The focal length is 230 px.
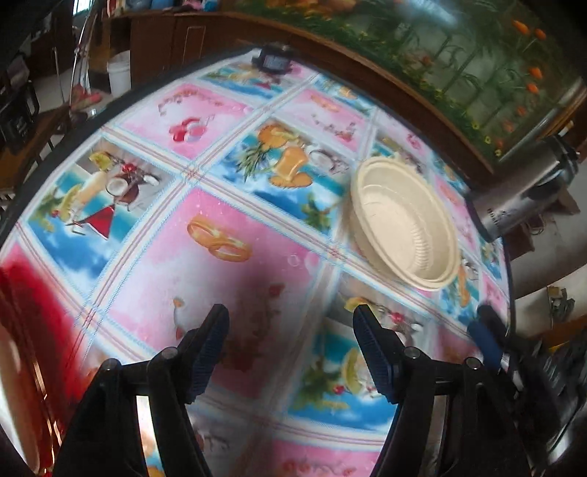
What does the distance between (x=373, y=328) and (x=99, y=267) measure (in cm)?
18.0

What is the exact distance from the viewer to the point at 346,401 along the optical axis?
144 mm

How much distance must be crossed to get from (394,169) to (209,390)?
0.262 meters

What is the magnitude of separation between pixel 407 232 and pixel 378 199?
0.176 ft

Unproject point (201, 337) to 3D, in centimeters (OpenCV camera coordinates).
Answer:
(-4.0, 4.1, 9.1)

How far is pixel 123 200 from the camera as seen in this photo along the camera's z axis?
0.481 ft

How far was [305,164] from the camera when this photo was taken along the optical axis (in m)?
0.230

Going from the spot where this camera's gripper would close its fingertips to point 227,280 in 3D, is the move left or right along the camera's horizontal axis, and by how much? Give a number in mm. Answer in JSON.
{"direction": "left", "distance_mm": 44}

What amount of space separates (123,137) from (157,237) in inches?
5.34

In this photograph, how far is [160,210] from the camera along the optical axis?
15.6cm

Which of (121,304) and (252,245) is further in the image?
(252,245)

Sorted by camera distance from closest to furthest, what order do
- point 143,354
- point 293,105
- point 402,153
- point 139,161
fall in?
point 143,354 < point 139,161 < point 293,105 < point 402,153

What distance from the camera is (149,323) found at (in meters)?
0.123

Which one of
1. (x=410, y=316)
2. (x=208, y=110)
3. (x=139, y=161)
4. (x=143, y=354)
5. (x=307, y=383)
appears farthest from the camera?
(x=208, y=110)

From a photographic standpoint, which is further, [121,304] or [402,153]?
[402,153]

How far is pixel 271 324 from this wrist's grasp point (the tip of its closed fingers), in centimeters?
3.2

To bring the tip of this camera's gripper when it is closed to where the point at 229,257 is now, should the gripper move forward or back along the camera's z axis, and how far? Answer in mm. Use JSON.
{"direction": "forward", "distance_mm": 31}

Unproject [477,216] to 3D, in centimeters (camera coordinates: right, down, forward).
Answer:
(38.0, -6.5, 34.1)

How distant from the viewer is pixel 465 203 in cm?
37.0

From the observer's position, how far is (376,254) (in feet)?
0.559

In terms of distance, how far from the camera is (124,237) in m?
0.137

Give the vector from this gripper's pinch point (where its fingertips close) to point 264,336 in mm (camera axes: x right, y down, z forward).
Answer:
(-18, 26, 17)

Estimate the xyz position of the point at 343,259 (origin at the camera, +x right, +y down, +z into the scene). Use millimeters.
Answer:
(46, 10, 195)

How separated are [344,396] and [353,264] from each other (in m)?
0.114

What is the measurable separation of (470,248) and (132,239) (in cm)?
46.5

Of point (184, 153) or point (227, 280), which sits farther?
point (184, 153)

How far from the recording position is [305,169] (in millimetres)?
226
